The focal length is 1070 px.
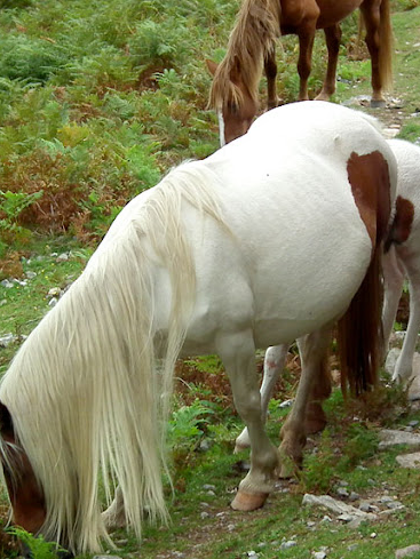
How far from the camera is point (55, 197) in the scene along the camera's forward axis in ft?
27.7

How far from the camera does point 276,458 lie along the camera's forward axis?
4813 millimetres

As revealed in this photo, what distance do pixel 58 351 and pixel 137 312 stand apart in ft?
1.12

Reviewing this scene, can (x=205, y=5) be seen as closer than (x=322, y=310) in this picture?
No

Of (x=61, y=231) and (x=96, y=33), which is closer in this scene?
(x=61, y=231)

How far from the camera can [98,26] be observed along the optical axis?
12457mm

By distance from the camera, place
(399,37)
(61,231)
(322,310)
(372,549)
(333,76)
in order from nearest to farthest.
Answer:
(372,549) < (322,310) < (61,231) < (333,76) < (399,37)

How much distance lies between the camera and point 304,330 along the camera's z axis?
15.7ft

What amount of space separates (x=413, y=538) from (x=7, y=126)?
6.88m

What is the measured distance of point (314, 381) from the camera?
17.0 feet

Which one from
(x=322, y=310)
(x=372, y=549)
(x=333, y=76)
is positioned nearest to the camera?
(x=372, y=549)

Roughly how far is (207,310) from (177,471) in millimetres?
1237

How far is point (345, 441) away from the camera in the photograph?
523 centimetres

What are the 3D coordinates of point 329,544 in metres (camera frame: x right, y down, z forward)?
(0.45, 1.01, 4.09)

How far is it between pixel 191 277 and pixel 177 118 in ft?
19.2

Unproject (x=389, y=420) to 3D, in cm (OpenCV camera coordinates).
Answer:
(90, 70, 537)

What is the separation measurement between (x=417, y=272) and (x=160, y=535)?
2101 mm

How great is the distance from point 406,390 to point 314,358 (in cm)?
54

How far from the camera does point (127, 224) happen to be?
4.37m

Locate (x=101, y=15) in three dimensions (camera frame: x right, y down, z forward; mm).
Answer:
(-1295, -3149, 12654)

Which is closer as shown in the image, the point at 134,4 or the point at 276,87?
the point at 276,87

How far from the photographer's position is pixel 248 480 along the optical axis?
4772 millimetres

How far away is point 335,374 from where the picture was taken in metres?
6.21
